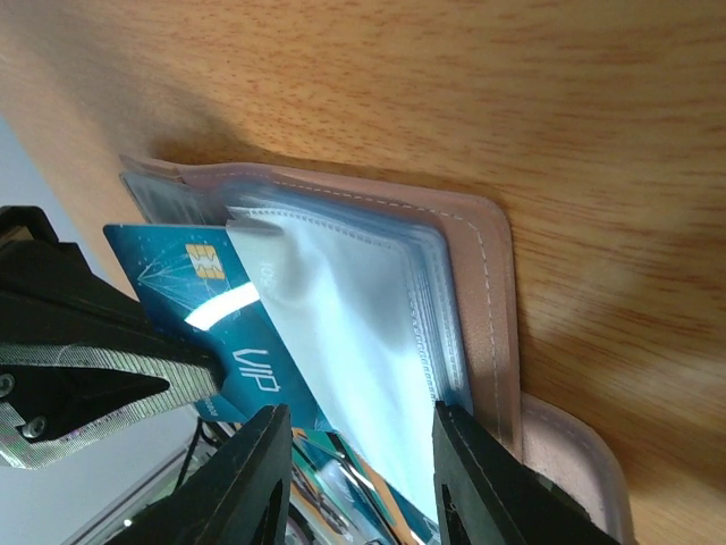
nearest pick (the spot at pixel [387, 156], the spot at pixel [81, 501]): The spot at pixel [387, 156].
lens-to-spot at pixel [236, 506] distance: 6 cm.
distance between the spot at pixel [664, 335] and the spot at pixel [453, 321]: 3 cm.
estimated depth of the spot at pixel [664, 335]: 6 cm.
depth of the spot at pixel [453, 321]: 8 cm.
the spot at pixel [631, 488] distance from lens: 8 cm.
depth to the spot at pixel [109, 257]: 43 cm.
